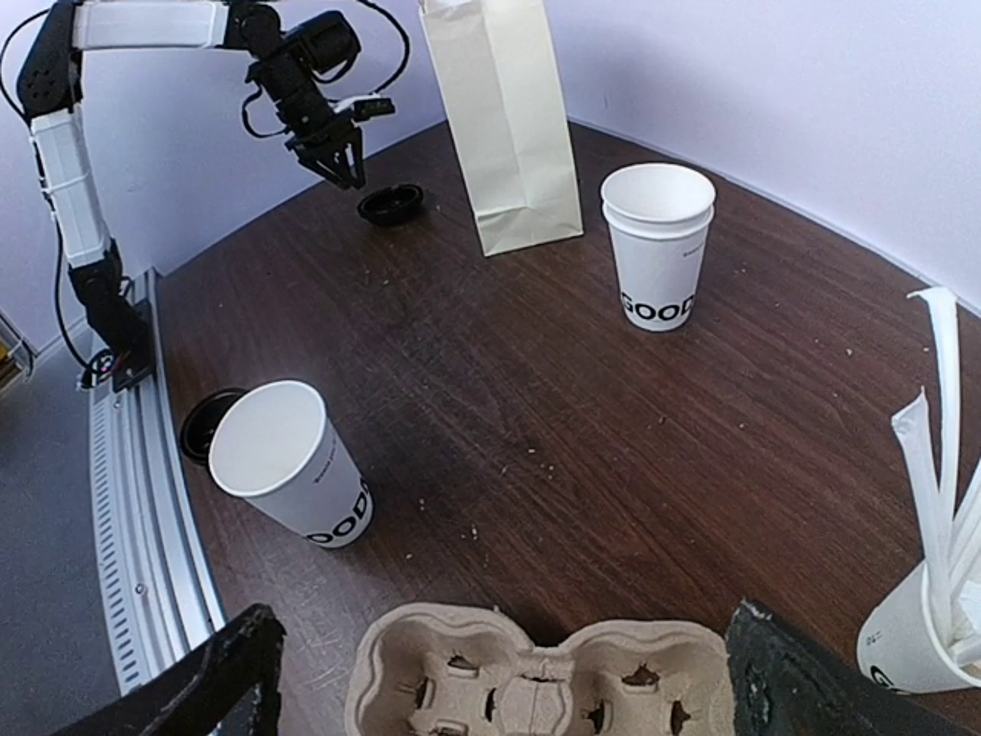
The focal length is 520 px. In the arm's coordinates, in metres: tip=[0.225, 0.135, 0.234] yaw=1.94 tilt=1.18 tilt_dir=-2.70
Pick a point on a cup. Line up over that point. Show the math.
Cup: pixel (659, 210)
Where the gripper would land: (568, 714)
Error right in the picture ~ 0.102 m
Error up in the picture ~ 0.309 m
Picture right, in the arm's axes = (cos(yaw), sin(yaw)) = (cos(1.94), sin(1.94)) = (-0.361, 0.933)
Picture up, in the arm's axes = (-sin(yaw), cos(yaw)) = (-0.933, -0.361)
Move = error right * picture right + error up * picture up = 0.102 * (-0.361, 0.933) + 0.309 * (-0.933, -0.361) = (-0.325, -0.016) m
New position = tip + move = (0.225, 0.135) + (-0.325, -0.016) = (-0.100, 0.119) m
Distance to move = sqrt((-0.325)**2 + (-0.016)**2) = 0.325 m
Lined up to begin with (within 0.02 m)? 0.325 >= 0.02, so no
